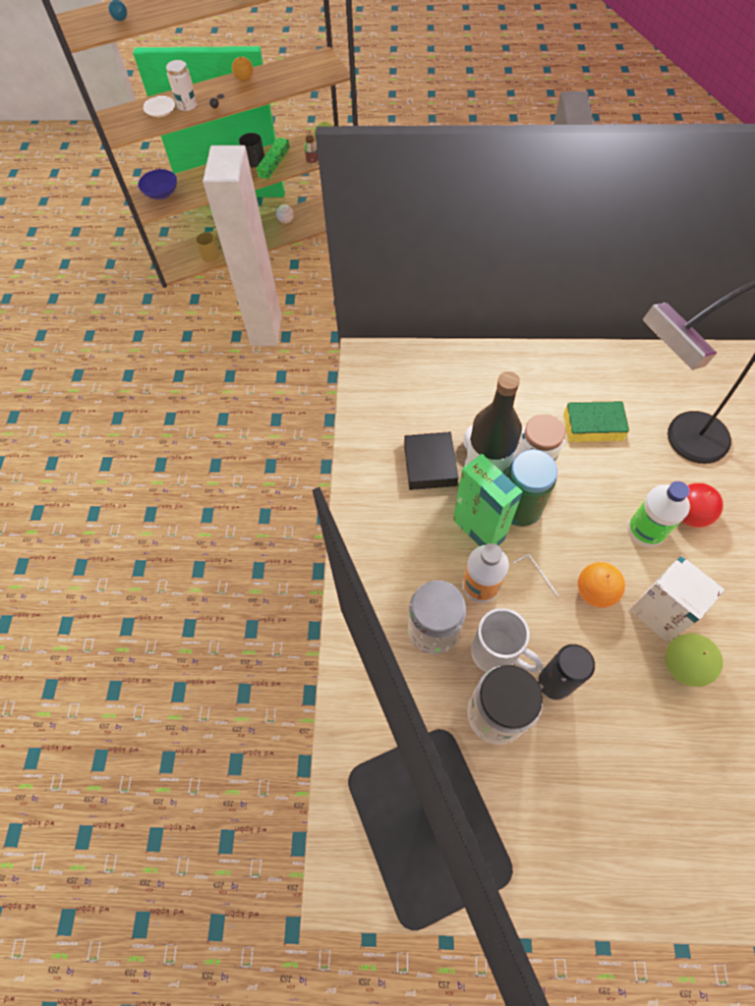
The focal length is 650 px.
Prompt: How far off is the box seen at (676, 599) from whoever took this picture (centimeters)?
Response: 93.5

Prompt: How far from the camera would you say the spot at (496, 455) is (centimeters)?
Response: 100.5

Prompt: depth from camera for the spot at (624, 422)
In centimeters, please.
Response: 117.9

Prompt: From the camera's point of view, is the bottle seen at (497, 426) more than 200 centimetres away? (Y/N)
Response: N

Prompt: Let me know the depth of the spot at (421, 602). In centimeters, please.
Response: 94.3

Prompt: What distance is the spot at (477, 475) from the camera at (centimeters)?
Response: 97.3

